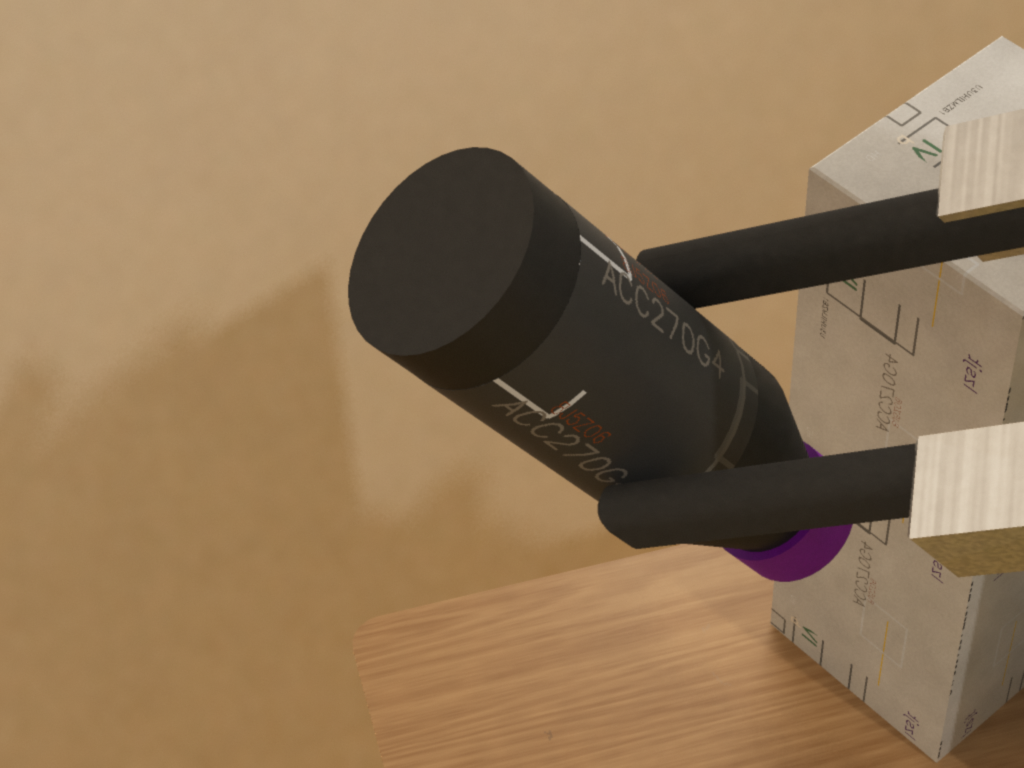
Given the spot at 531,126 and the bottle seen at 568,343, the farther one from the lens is the spot at 531,126.
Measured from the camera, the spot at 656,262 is 47.7 centimeters away.
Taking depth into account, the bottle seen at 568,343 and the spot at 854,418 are 22.0 centimeters apart.
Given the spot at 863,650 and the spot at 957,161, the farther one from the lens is the spot at 863,650.
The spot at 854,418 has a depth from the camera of 63.3 centimeters.
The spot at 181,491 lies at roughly 105.8 centimeters from the camera.
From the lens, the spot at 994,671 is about 68.9 centimeters away.
